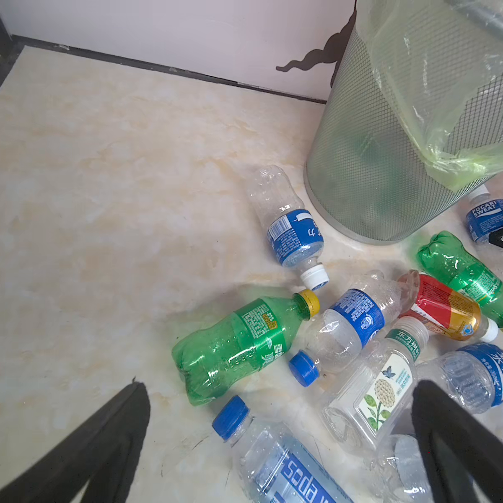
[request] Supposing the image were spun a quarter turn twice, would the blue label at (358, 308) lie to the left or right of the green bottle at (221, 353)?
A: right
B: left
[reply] B
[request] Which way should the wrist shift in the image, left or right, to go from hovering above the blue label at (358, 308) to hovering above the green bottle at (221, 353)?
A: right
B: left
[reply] B
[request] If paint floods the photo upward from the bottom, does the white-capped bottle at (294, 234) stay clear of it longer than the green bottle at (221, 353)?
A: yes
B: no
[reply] A
